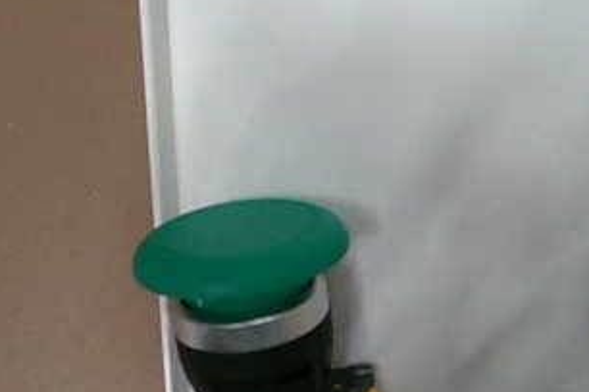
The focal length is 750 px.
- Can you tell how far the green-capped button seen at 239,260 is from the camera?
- About 12.4 centimeters.
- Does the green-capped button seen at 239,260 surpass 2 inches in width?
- Nope
